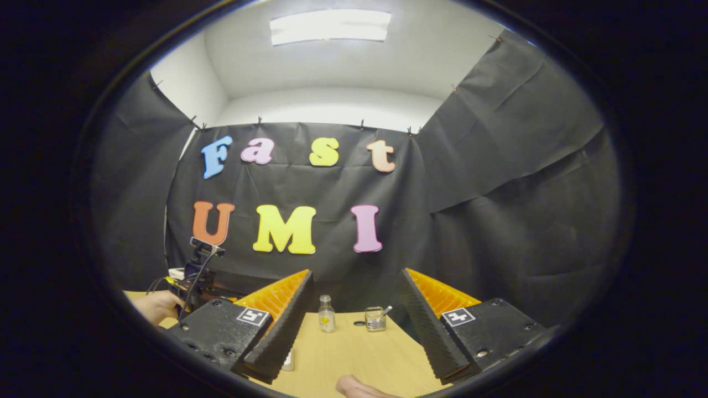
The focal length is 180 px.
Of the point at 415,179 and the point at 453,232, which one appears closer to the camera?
the point at 453,232

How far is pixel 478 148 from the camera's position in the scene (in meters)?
0.727

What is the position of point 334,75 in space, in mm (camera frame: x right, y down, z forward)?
(-271, -1926, 1761)

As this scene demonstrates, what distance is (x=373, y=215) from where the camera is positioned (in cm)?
108.1

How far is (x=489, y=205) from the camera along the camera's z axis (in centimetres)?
65.7

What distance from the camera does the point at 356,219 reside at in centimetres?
105.5

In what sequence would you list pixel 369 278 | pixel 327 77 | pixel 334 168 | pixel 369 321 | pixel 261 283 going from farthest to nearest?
1. pixel 327 77
2. pixel 334 168
3. pixel 369 278
4. pixel 261 283
5. pixel 369 321

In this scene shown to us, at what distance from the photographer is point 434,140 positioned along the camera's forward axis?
1.123 m

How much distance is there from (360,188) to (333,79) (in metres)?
1.950

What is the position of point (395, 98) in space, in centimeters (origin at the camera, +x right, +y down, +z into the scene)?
(56.4, -165.2, 202.5)

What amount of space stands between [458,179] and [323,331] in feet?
3.562

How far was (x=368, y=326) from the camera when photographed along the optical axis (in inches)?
21.60

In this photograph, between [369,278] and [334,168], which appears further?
[334,168]

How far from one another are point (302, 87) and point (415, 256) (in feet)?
8.647

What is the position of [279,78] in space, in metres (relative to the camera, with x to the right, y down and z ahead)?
(-1.025, -1.911, 1.659)

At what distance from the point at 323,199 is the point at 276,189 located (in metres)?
0.304

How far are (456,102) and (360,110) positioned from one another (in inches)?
48.04

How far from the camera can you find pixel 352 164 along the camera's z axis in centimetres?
119.9

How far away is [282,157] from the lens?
1.097 meters

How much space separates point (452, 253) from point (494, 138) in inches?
29.10

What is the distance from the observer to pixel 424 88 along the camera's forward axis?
1965mm

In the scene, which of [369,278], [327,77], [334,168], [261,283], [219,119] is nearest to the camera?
[261,283]
